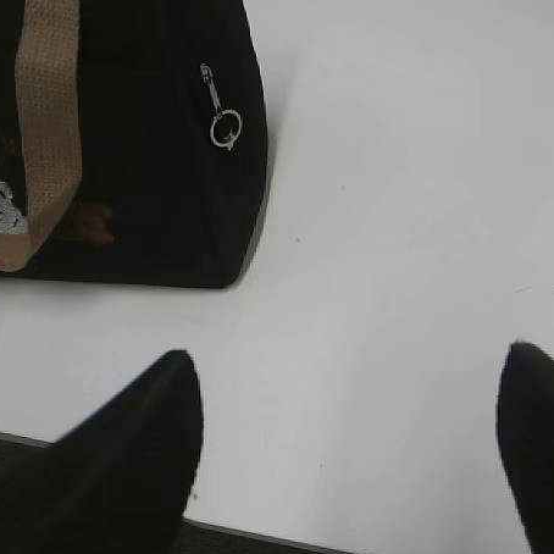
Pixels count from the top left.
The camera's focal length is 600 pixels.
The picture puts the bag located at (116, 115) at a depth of 30.0 cm.
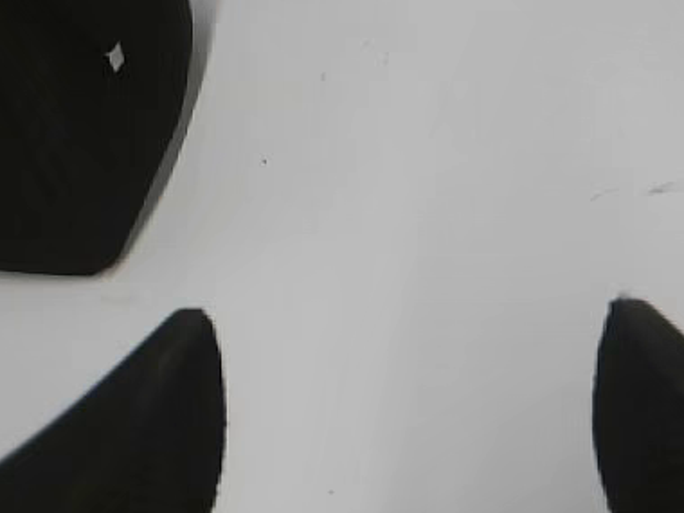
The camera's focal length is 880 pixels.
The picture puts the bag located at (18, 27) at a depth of 30.6 cm.
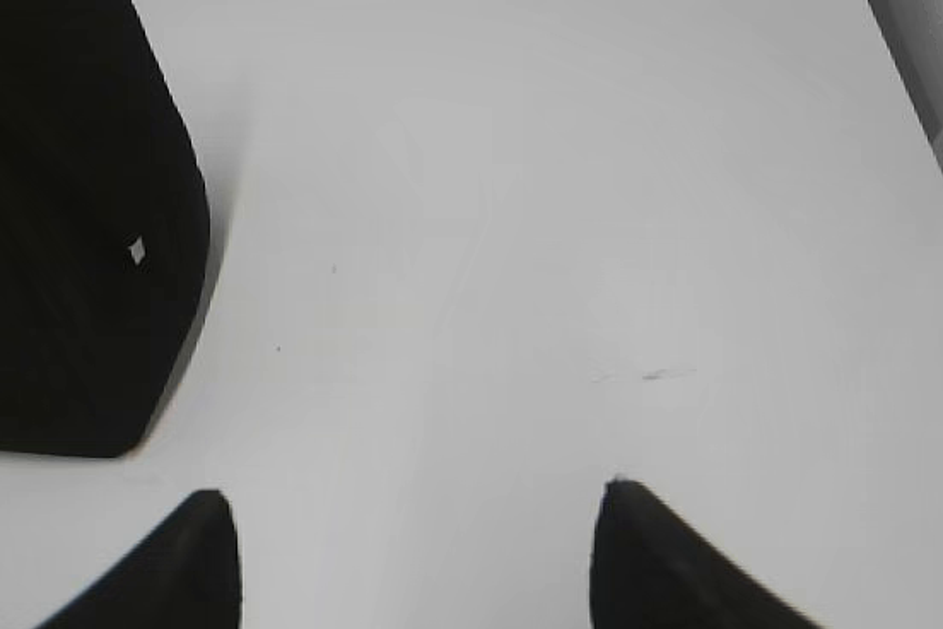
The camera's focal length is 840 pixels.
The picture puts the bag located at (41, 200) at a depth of 30.2 cm.
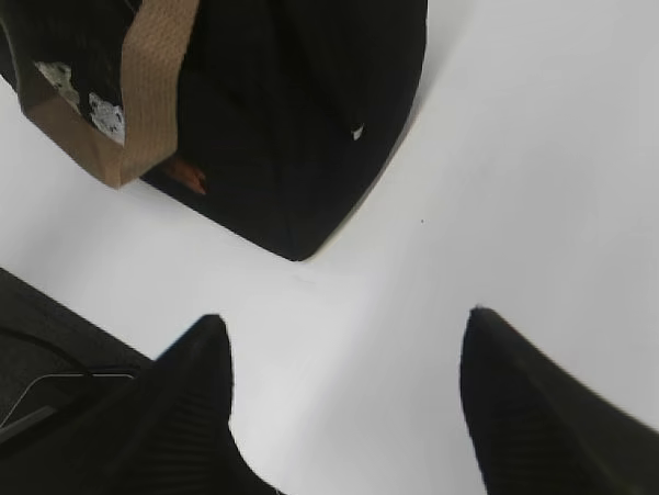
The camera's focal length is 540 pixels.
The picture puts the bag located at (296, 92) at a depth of 23.6 cm.
